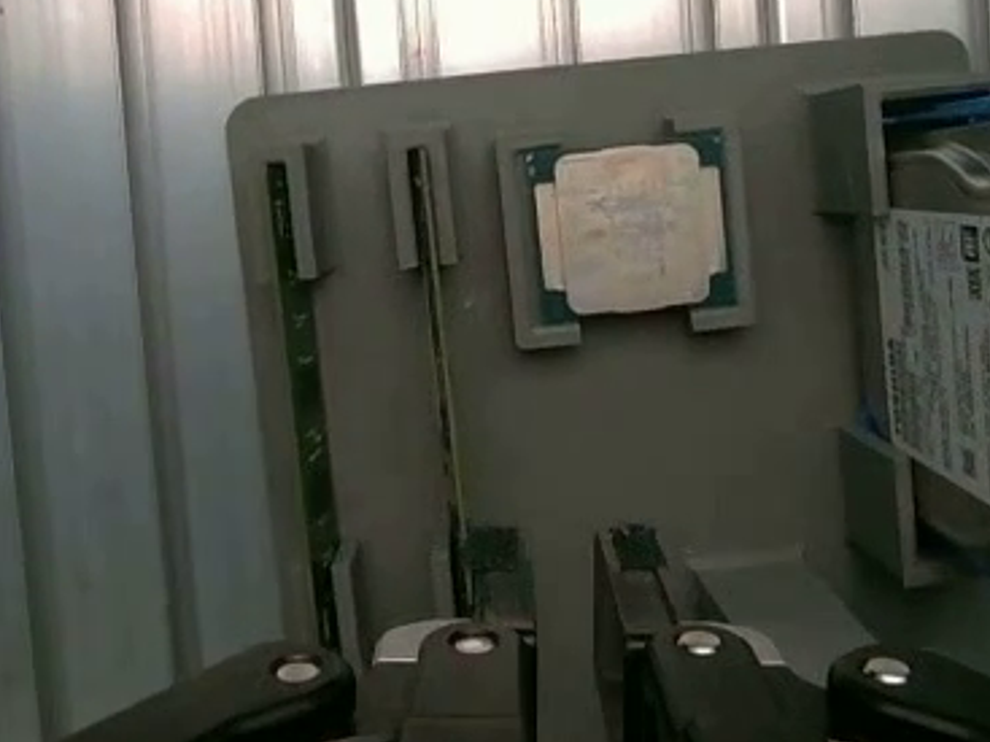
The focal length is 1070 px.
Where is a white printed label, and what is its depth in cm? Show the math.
Pixel: (953, 271)
Edges: (949, 213), (969, 493)
Apparent size = √((969 − 949)² + (493 − 213)²) = 281 px
Actual size ≈ 6.2 cm
Depth = focal length × actual size / apparent size = 1070 × 6.2 / 281 = 23.6 cm
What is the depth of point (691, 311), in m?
0.285
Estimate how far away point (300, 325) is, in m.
0.282
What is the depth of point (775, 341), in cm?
29.6
